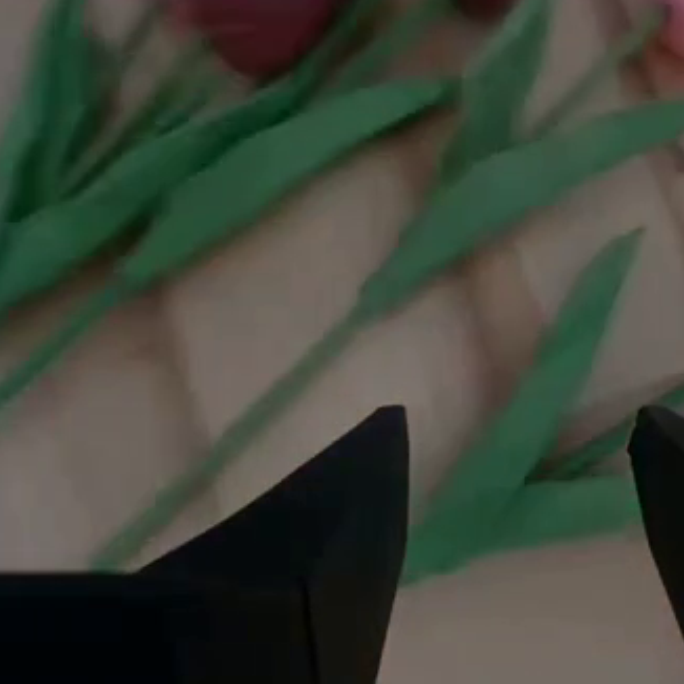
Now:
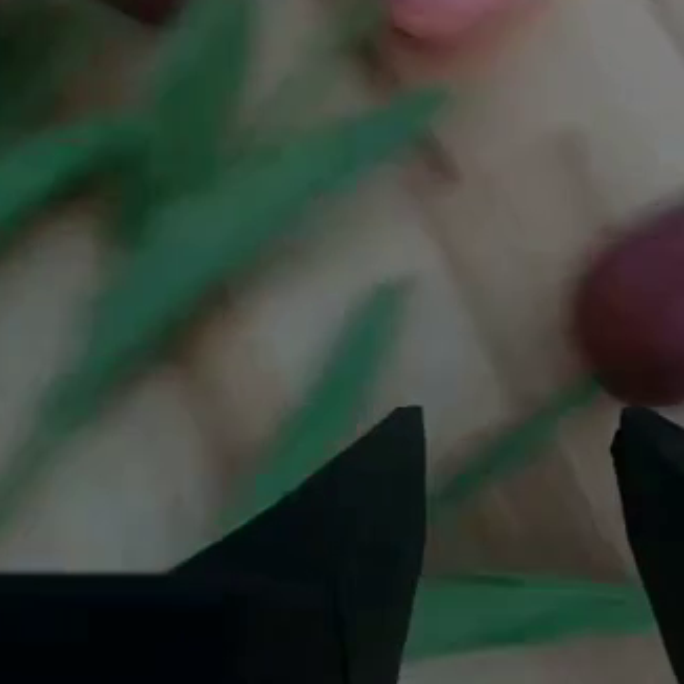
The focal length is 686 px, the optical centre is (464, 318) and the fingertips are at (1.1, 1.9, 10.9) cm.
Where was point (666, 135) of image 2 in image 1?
out of view
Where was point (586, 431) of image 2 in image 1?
out of view
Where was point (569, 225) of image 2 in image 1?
out of view
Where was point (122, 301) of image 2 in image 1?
[432, 227]
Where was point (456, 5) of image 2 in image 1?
out of view
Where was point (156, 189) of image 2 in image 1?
[468, 145]
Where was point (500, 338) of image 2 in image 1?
out of view
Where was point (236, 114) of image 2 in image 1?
[528, 100]
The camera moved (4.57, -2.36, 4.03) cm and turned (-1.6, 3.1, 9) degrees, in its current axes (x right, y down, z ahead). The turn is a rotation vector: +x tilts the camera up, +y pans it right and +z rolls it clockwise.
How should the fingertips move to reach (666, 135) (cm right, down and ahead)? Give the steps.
Same point in image 1: out of view, so can't triangulate
Depth ≈ 14.5 cm
Right of the camera = (x − centre x) × depth ÷ focal length = (666 − 464) × 14.5 ÷ 686 = 4.3 cm
Down from the camera = (y − centre y) × depth ÷ focal length = (135 − 318) × 14.5 ÷ 686 = -3.9 cm
From the fingertips = (right, down, depth) − fingertips = (4.3, -3.9, 14.5) − (1.1, 1.9, 10.9) = (3.2, -5.8, 3.6) cm
Would the fingertips close on that exact spot? no
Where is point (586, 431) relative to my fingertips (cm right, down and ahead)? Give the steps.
Same point in image 1: out of view, so can't triangulate
Depth ≈ 13.6 cm
Right of the camera = (x − centre x) × depth ÷ focal length = (586 − 464) × 13.6 ÷ 686 = 2.4 cm
Down from the camera = (y − centre y) × depth ÷ focal length = (431 − 318) × 13.6 ÷ 686 = 2.2 cm
From the fingertips = (right, down, depth) − fingertips = (2.4, 2.2, 13.6) − (1.1, 1.9, 10.9) = (1.3, 0.3, 2.7) cm
Would the fingertips close on that exact spot? no
